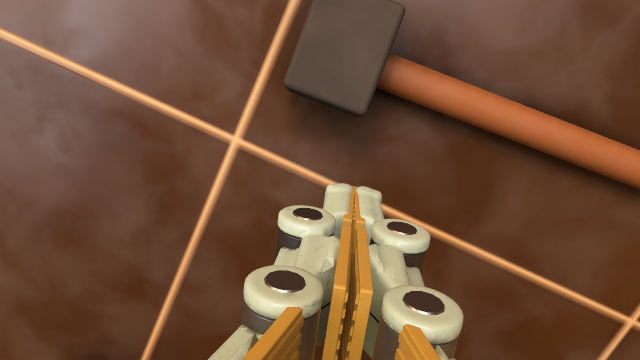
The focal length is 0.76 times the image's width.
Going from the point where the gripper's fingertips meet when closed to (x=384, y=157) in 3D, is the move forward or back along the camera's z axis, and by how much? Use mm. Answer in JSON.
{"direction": "forward", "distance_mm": 60}

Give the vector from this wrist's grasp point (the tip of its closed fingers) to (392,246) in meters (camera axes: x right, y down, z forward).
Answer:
(0.012, -0.001, -0.039)

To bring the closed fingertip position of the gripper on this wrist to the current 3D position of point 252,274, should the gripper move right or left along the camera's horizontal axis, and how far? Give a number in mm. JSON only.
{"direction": "left", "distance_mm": 30}

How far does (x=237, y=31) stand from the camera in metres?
0.248

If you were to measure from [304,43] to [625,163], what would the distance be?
0.546 feet

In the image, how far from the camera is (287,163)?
26.7 cm

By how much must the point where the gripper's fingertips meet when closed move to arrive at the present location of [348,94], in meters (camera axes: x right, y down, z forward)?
(0.001, -0.062, 0.013)

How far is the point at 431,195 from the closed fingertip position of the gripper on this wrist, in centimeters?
8.3

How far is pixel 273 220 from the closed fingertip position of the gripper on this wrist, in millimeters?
83

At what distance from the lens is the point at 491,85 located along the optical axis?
0.817 feet

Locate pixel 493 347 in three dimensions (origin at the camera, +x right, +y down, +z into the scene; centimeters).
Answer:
(10.4, 10.1, 29.4)

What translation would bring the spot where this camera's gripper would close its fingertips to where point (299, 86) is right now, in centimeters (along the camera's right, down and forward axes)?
(-2.1, -6.5, 1.2)

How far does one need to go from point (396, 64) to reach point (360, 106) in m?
0.033

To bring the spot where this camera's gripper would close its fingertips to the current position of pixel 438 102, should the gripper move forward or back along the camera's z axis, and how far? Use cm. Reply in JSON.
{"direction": "forward", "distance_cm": 3.3}

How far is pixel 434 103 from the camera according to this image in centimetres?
23.8

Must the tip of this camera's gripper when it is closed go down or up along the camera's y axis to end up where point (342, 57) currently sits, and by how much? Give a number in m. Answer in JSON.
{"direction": "up", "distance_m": 0.078}

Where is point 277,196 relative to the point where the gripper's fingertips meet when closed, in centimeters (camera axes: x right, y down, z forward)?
(-3.6, -1.5, 7.0)

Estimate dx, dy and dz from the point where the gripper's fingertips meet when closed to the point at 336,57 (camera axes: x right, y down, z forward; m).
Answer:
(-0.005, -0.078, 0.011)

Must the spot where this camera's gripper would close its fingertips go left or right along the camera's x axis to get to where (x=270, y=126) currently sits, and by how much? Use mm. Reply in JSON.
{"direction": "left", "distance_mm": 38}
